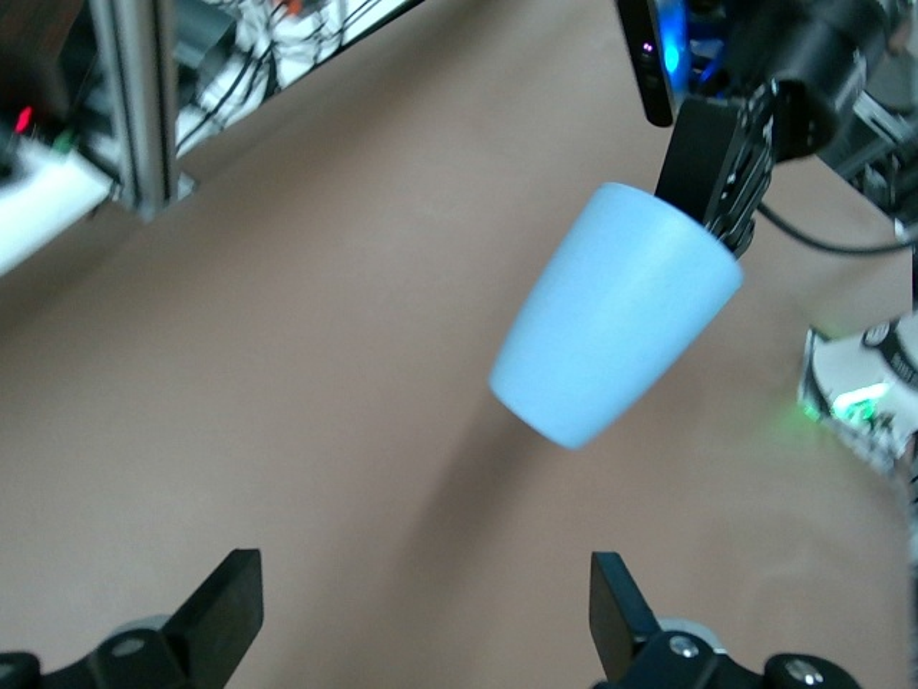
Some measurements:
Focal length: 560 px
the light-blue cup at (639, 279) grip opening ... 0.073 meters
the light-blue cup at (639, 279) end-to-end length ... 0.117 meters
